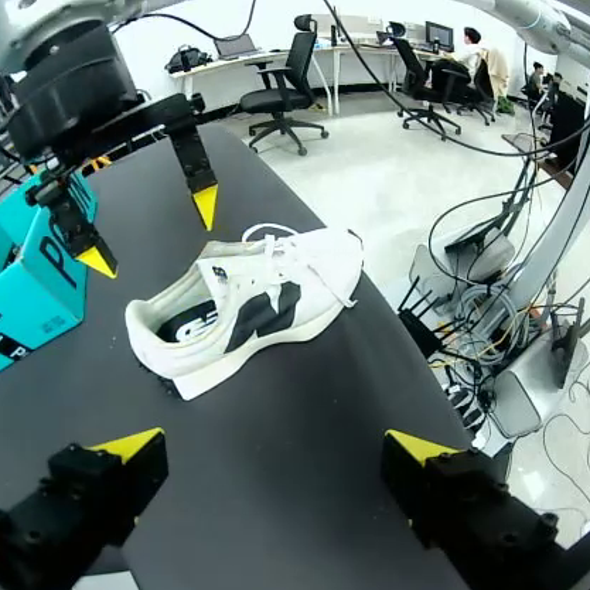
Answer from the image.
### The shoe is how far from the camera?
approximately 10.7 inches

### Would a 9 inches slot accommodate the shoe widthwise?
yep

